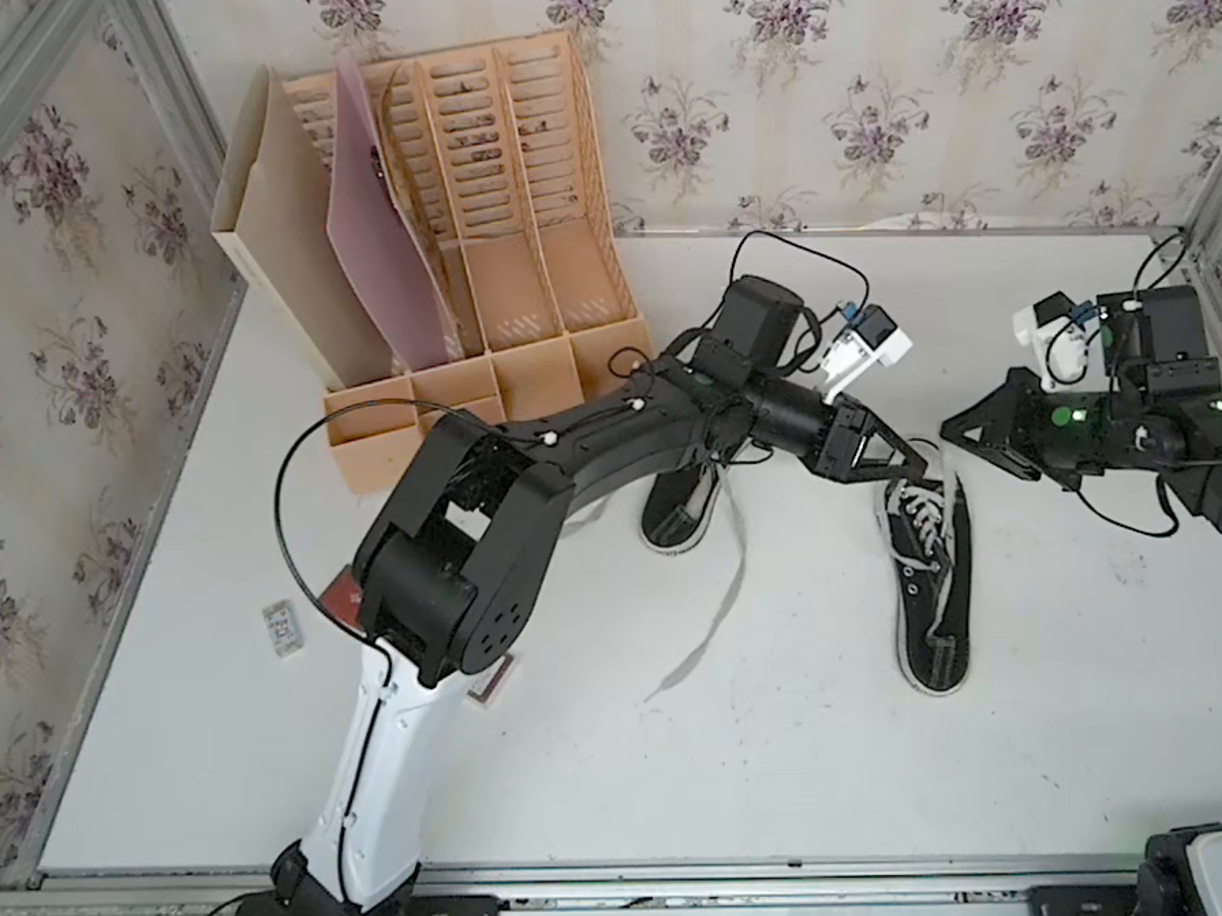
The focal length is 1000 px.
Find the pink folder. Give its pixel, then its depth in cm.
(415, 326), 97.1 cm
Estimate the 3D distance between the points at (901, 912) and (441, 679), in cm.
44.4
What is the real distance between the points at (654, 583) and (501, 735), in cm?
18.8
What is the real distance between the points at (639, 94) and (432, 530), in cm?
68.2
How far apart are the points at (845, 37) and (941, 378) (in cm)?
38.6
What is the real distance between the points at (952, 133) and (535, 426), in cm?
74.9
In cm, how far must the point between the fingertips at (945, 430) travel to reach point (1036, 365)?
11.3
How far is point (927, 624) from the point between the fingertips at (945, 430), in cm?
18.3
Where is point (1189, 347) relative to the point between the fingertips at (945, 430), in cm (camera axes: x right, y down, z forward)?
11.5, -7.3, -18.2
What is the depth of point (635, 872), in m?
0.800
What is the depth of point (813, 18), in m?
1.063
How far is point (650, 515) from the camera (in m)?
0.959
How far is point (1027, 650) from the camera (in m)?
0.903
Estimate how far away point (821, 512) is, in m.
0.986
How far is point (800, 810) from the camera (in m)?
0.828
